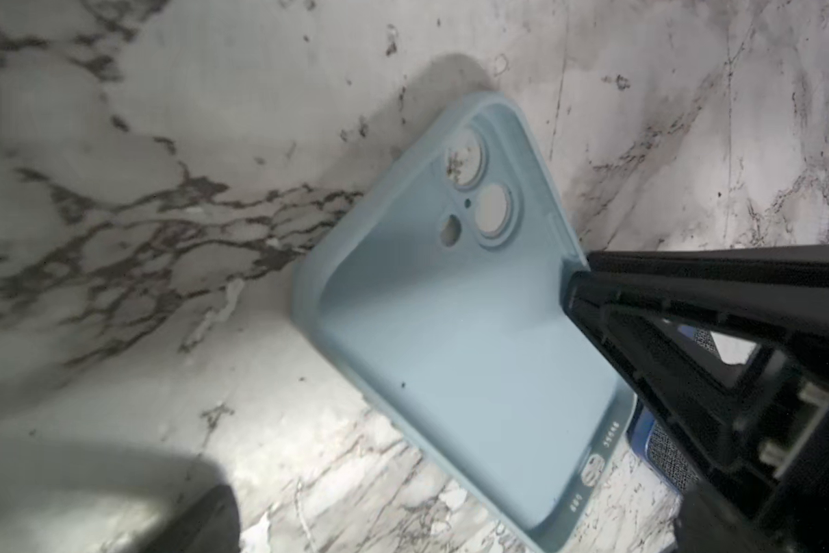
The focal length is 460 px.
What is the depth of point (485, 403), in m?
0.144
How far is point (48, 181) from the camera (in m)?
0.071
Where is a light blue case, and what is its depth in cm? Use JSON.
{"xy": [432, 316], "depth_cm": 12.4}
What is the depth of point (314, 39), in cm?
9.4
